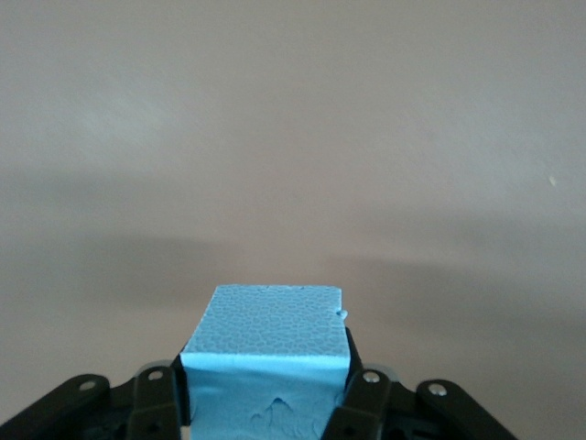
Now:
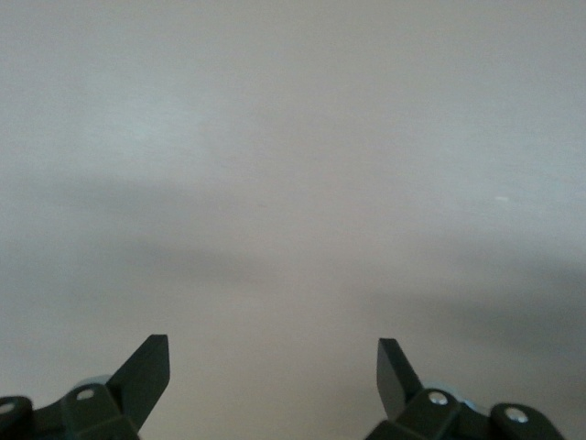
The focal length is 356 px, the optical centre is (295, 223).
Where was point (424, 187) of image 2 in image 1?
[474, 170]
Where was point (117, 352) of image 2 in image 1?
[136, 367]
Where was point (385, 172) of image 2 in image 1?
[434, 155]
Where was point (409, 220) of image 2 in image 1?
[459, 206]
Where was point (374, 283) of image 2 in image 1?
[423, 275]
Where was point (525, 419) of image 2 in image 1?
on the gripper
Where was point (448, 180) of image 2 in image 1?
[499, 161]
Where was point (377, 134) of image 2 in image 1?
[425, 113]
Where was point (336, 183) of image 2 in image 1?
[381, 169]
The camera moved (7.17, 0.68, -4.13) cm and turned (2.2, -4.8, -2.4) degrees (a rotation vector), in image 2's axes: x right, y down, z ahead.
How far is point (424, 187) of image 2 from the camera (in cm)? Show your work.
Same point in image 1: (474, 170)
Lens distortion: small
Without the rotation = (474, 170) rotated by (-2.2, 4.8, 2.4) degrees = (514, 190)
Shift in x = 514 - 424 = 90 px
Pixels from centre = 514 - 295 = 219 px
Depth = (focal length * move right - pixels from centre * move ahead) / shift = (356 * 7.17 - 219 * (-4.13)) / 90 = (2552.52 - (-904.47)) / 90 = 3456.99 / 90 = 38.4 cm
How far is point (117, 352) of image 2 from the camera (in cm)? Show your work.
Same point in image 1: (136, 367)
Lens distortion: small
Without the rotation = (136, 367) rotated by (-2.2, 4.8, 2.4) degrees = (162, 372)
Shift in x = 162 - 117 = 45 px
Pixels from centre = 162 - 295 = -133 px
Depth = (focal length * move right - pixels from centre * move ahead) / shift = (356 * 7.17 - (-133) * (-4.13)) / 45 = (2552.52 - 549.29) / 45 = 2003.23 / 45 = 44.5 cm
